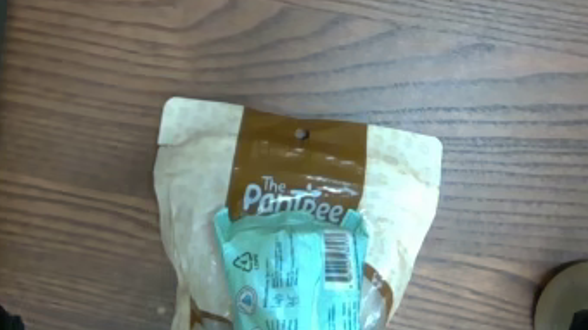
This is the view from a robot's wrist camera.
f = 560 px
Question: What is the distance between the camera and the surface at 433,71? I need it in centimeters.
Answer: It's 31.3 centimeters away.

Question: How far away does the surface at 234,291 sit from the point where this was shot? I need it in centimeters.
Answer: The surface at 234,291 sits about 25.5 centimeters away.

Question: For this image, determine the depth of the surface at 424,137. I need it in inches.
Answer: Estimated at 12.3 inches.

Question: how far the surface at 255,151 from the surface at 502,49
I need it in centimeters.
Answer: Best guess: 15.0 centimeters.

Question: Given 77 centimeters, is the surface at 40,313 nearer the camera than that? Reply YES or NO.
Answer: YES

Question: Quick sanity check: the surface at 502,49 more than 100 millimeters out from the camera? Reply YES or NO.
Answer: YES

